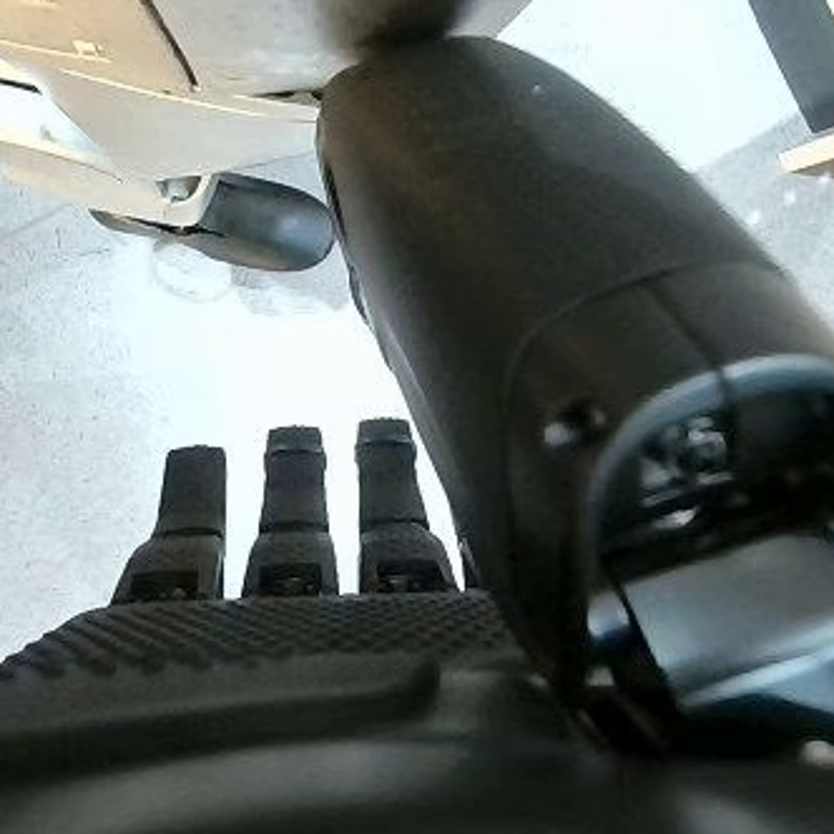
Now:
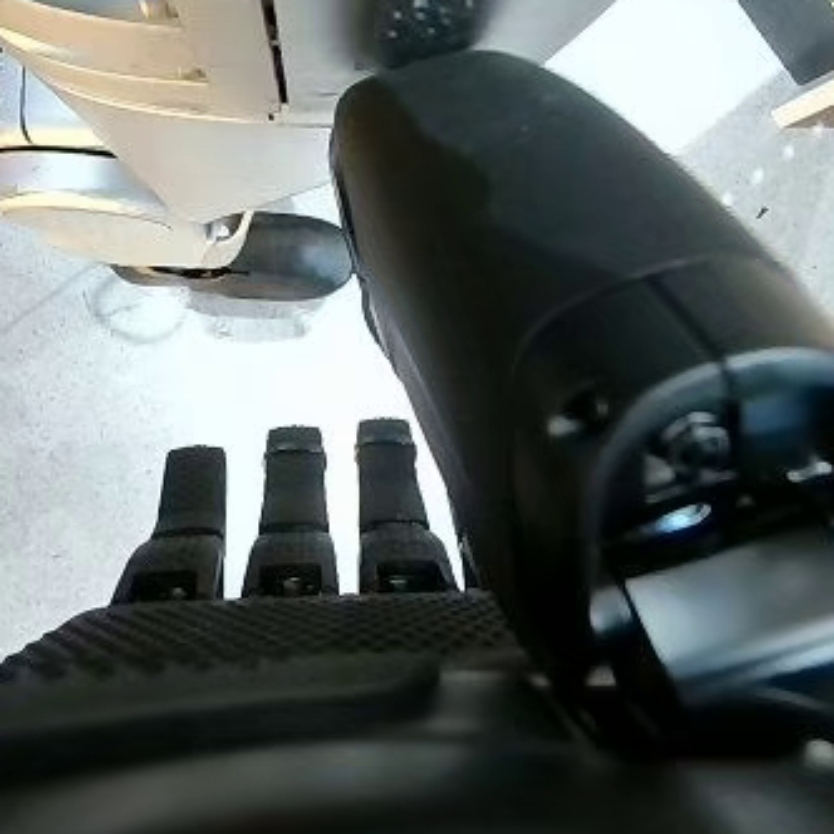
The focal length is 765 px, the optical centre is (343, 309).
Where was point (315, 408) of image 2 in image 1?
[271, 379]
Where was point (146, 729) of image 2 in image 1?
on the gripper
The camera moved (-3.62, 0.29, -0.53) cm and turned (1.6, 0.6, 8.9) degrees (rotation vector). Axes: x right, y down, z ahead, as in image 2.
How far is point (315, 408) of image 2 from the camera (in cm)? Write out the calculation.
Same point in image 1: (271, 379)
Lens distortion: small
With the camera's turn undone = (271, 379) rotated by (-1.6, -0.6, -8.9) degrees = (276, 412)
Shift in x = 276 - 315 = -39 px
Pixels from centre = 276 - 343 = -67 px
Depth = (focal length · move right - pixels from centre · move ahead) / shift = (765 · (-3.62) - (-67) · (-0.53)) / (-39) = (-2769.3 - 35.51) / (-39) = -2804.81 / (-39) = 71.9 cm
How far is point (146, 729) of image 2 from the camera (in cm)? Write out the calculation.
Same point in image 1: it moves with the camera, so can't triangulate
Estimated depth ≈ 5.0 cm
